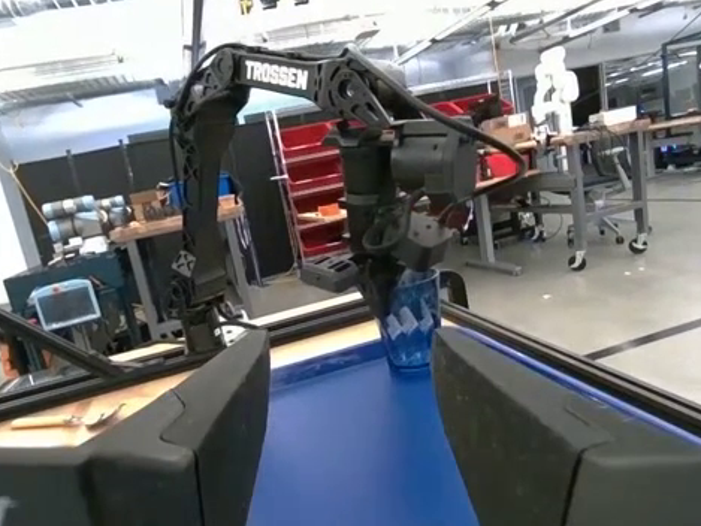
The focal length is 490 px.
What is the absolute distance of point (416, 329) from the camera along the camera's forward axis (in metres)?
0.570

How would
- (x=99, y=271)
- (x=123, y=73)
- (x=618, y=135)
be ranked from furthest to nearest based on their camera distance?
(x=123, y=73) > (x=618, y=135) > (x=99, y=271)

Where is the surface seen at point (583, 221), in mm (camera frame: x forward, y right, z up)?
(3606, 1644, 292)

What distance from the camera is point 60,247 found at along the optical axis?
232.2 centimetres

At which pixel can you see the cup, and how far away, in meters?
(413, 326), 0.568 meters

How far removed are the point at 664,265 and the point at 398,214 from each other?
3.528 meters

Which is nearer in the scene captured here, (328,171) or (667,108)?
(328,171)

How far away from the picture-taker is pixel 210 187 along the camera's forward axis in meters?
0.655

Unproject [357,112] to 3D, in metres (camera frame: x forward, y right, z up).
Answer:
(0.462, 0.006, 0.142)

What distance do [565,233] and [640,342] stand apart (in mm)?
2301

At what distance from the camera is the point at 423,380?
56.7 centimetres

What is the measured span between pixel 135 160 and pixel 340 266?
3439 millimetres

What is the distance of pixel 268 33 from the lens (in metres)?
4.814

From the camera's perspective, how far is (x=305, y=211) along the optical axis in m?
3.942

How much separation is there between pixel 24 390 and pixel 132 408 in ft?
0.697

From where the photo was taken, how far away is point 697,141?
5.757 meters

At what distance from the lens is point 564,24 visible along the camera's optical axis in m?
5.472

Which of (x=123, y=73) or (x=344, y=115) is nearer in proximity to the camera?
(x=344, y=115)
